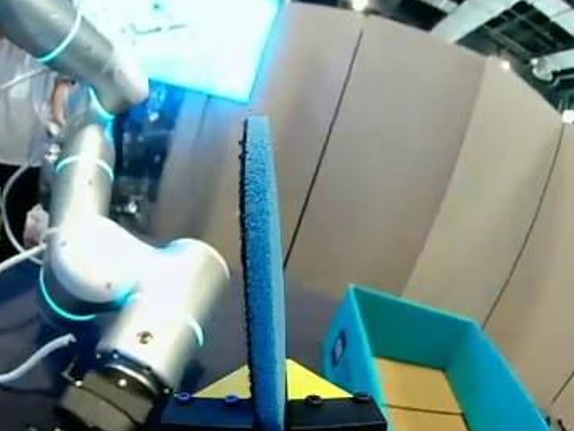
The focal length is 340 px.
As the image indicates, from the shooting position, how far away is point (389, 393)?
53.6 centimetres

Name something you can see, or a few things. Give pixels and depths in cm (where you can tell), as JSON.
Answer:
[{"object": "insole", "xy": [262, 260]}, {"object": "teal box", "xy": [431, 396], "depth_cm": 55.0}]

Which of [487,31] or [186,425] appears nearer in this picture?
[186,425]

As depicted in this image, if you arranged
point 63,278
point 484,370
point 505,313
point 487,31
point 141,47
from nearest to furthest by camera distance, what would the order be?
point 63,278 → point 484,370 → point 141,47 → point 505,313 → point 487,31

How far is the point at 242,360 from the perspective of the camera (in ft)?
1.717

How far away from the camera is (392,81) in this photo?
1599 mm

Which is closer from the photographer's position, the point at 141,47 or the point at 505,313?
the point at 141,47

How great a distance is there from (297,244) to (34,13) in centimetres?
168.7

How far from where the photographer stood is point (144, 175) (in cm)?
207.6

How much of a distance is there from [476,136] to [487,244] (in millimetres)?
636

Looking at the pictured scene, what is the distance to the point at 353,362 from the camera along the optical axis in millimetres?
436

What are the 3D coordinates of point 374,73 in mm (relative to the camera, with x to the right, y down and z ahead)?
(459, -742, 1625)

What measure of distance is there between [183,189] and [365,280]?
120.2 cm

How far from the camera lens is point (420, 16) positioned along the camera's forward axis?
405.2 cm

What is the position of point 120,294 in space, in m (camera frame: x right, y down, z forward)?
(-0.178, 0.083, 0.325)

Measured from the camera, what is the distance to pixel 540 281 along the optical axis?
1699mm

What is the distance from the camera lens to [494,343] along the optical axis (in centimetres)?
186.1

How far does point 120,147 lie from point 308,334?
1806mm
